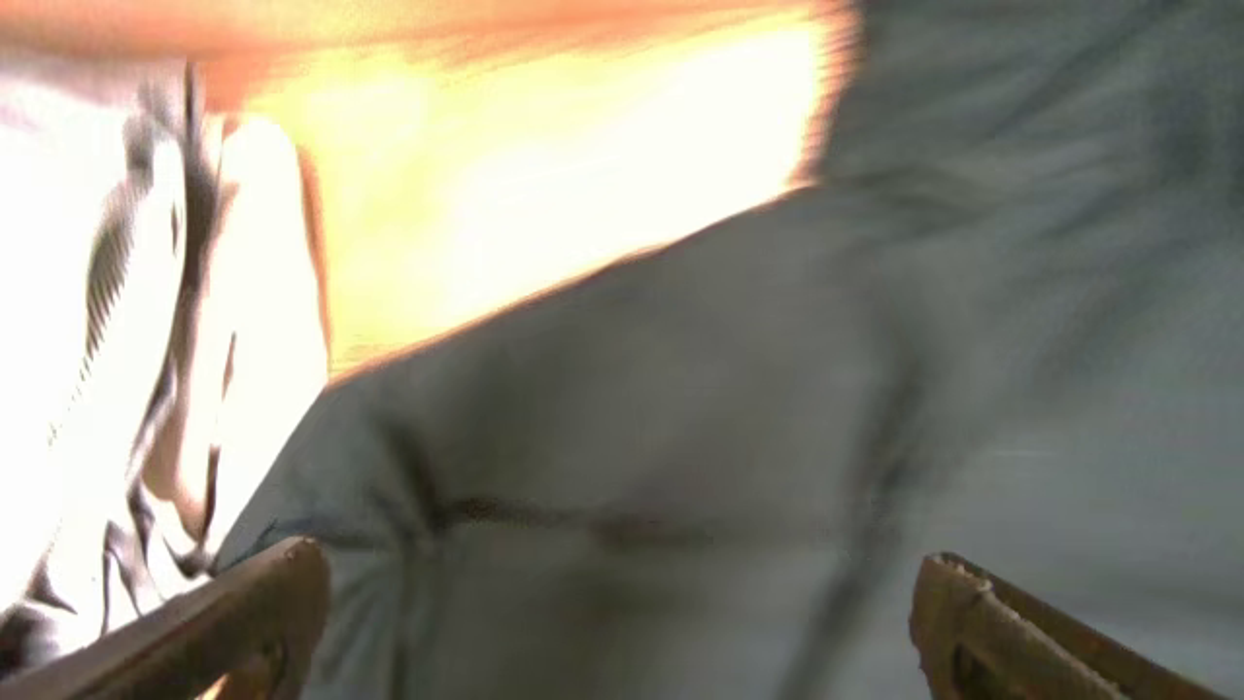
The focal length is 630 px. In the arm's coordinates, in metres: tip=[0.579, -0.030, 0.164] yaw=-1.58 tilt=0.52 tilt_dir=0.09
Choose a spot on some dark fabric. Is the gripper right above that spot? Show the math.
Dark fabric: pixel (628, 494)
Where the gripper would land: (645, 457)
Gap right in the image ≈ -0.007 m
Gap up in the image ≈ -0.016 m
Image right, in the arm's axes = (cos(yaw), sin(yaw)) = (cos(-1.58), sin(-1.58)) = (-0.009, -1.000)
Image up, in the arm's axes = (-sin(yaw), cos(yaw)) = (1.000, -0.009)
Move = gap right × image right + gap up × image up = -0.007 × (-0.009, -1.000) + (-0.016) × (1.000, -0.009) = (-0.016, 0.007) m
Goal = tip + move = (0.579, -0.030) + (-0.016, 0.007) = (0.563, -0.023) m
Distance to move = √((-0.016)² + 0.007²) = 0.017 m
Lined up (within 0.02 m)? 0.017 < 0.02, so yes
